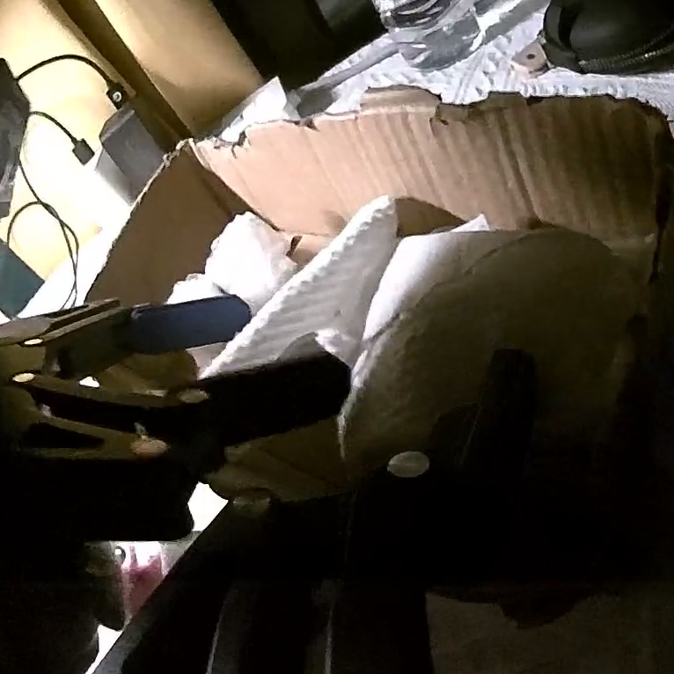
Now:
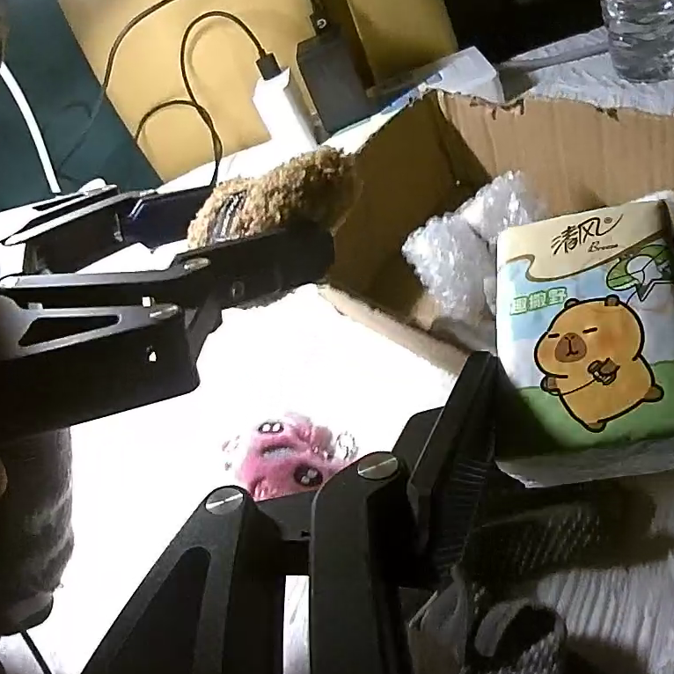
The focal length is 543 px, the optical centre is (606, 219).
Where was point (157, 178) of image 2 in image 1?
[38, 277]
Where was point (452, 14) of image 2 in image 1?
[251, 50]
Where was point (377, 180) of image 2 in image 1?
[157, 245]
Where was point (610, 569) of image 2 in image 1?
hidden
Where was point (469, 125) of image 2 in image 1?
[224, 169]
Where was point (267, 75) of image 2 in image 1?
[83, 160]
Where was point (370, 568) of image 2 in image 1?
on the gripper
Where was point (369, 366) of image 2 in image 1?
hidden
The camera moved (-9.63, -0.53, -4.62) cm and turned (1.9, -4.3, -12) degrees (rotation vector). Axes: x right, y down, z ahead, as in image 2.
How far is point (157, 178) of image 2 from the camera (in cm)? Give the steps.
Same point in image 1: (38, 277)
Lens distortion: too large to triangulate
Depth ~ 37.9 cm
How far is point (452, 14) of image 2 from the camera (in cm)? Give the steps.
Same point in image 1: (251, 50)
Lens distortion: too large to triangulate
Depth ~ 43.9 cm
